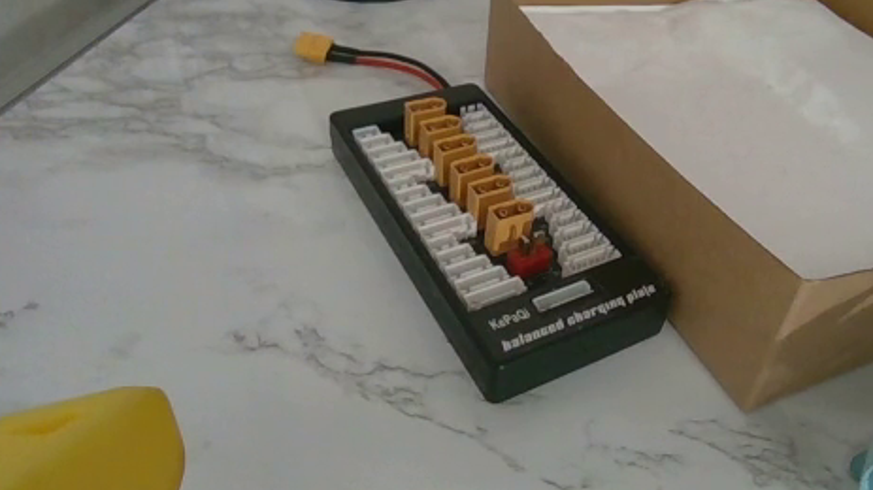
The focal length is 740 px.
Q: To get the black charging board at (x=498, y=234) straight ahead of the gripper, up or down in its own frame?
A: down
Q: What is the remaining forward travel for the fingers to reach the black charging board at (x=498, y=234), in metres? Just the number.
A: 0.141
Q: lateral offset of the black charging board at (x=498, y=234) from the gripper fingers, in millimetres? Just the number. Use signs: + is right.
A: -18
